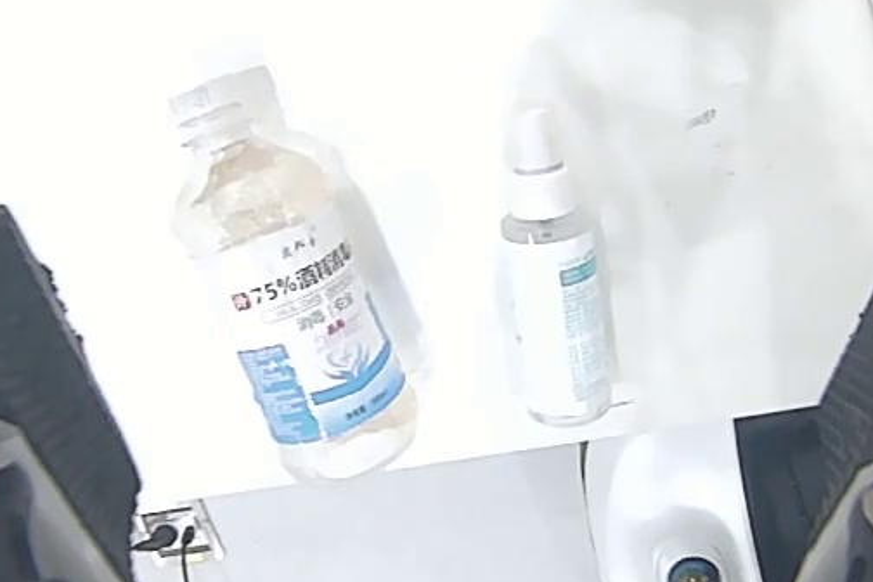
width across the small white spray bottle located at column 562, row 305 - 0.039 m
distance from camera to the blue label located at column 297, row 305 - 0.336 m
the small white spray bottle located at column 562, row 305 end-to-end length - 0.138 m
